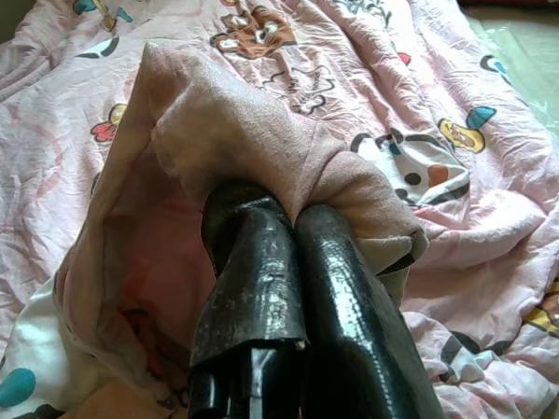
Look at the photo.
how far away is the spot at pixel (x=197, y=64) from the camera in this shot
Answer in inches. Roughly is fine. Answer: 4 inches, roughly.
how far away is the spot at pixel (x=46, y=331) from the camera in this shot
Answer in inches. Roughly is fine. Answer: 12 inches, roughly.
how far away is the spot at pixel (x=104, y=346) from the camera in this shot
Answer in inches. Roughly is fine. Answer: 7 inches, roughly.
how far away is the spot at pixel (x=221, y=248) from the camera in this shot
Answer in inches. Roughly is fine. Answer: 3 inches, roughly.
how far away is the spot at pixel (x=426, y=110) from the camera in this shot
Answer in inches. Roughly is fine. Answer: 22 inches, roughly.
